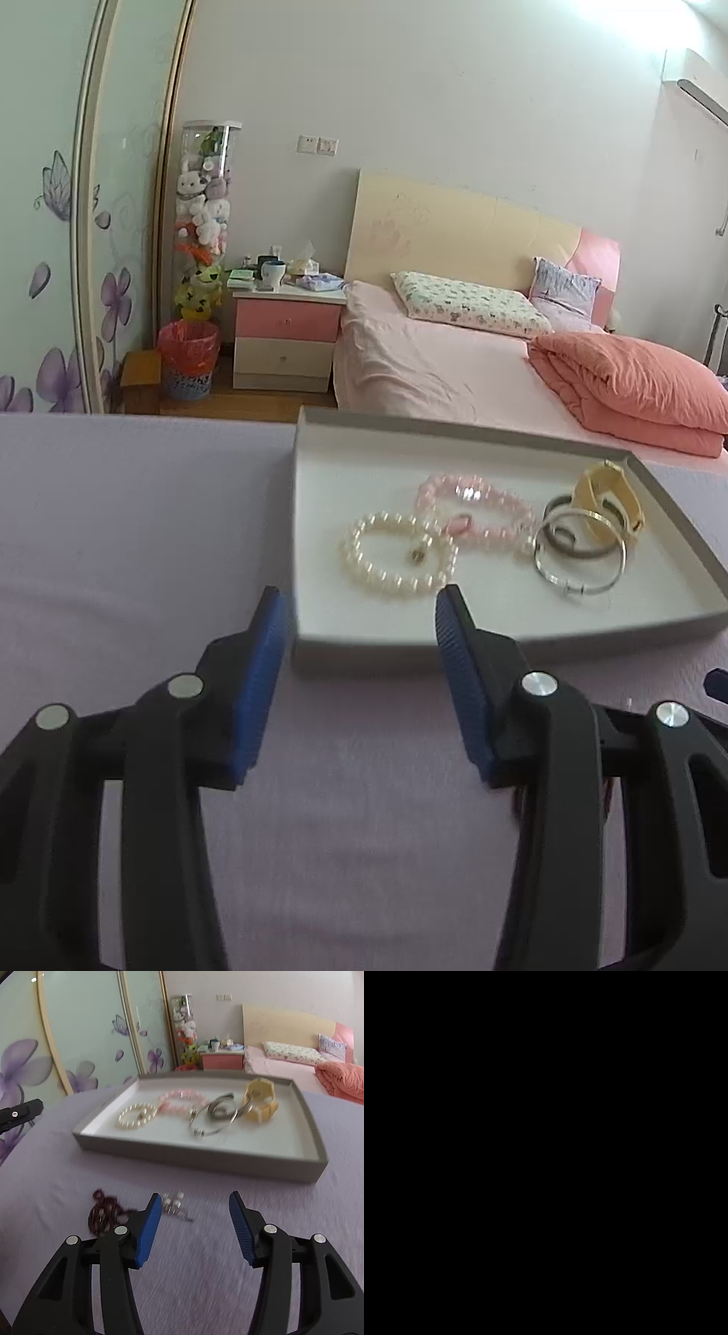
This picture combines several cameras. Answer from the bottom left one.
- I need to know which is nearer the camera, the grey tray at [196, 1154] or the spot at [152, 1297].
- the spot at [152, 1297]
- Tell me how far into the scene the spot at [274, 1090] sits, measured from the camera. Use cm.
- ~26.4 cm
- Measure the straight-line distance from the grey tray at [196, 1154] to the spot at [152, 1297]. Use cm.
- ~13.4 cm
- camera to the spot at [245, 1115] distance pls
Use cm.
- ~22.4 cm
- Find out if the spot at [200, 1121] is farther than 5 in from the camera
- yes
